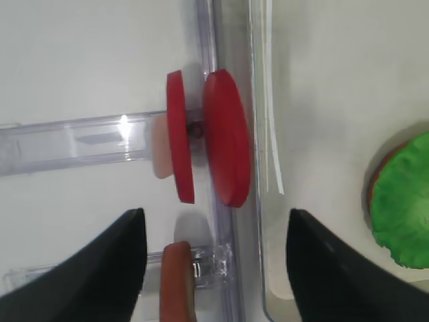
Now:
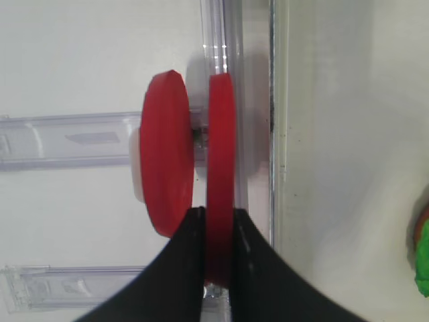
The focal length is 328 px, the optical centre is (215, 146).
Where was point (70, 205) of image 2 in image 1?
[77, 202]
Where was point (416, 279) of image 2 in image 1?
[373, 232]
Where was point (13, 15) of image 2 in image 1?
[28, 33]
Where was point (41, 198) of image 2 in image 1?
[49, 198]
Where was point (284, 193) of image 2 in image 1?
[265, 174]
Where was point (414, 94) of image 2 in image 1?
[355, 86]
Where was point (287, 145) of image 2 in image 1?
[265, 133]
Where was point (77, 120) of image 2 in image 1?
[85, 123]
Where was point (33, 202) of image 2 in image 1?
[41, 202]
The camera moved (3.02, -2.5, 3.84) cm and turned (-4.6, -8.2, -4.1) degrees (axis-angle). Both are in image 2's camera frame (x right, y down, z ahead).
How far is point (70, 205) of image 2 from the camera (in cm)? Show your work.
Same point in image 1: (77, 202)
Lens distortion: small
Without the rotation = (77, 202) rotated by (4.6, 8.2, 4.1) degrees = (128, 165)
Parallax in x = 128 - 70 = 58 px
Pixels from centre = 128 - 215 = -87 px
Depth = (focal length · move right - pixels from centre · move ahead) / parallax = (328 · 3.02 - (-87) · 3.84) / 58 = (990.56 - (-334.08)) / 58 = 1324.64 / 58 = 22.8 cm
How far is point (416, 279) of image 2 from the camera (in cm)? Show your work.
Same point in image 1: (373, 232)
Lens distortion: small
Without the rotation = (373, 232) rotated by (4.6, 8.2, 4.1) degrees = (425, 224)
Parallax in y = 224 - 279 = -55 px
Pixels from centre = 224 - 146 = 78 px
Depth = (focal length · move down - pixels from centre · move ahead) / parallax = (328 · (-2.5) - 78 · 3.84) / (-55) = (-820 - 299.52) / (-55) = -1119.52 / (-55) = 20.4 cm
